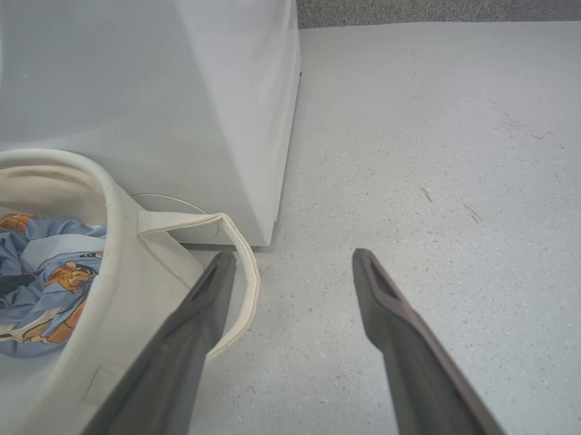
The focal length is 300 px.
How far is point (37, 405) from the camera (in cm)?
14.5
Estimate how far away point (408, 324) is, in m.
0.074
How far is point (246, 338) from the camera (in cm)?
36.8
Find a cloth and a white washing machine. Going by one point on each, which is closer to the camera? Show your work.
Cloth: at (21, 325), depth ≈ 24.3 cm
White washing machine: at (145, 83), depth ≈ 20.1 cm
Depths: 20.1 < 24.3
Closer to the camera: white washing machine
